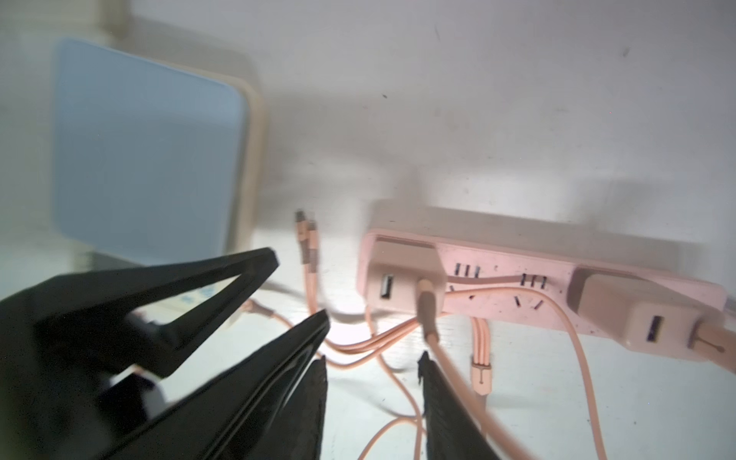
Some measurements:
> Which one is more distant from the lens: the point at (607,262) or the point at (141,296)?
The point at (607,262).
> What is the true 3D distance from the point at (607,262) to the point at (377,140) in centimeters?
Approximately 18.6 cm.
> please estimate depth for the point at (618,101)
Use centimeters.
Approximately 17.3 cm.
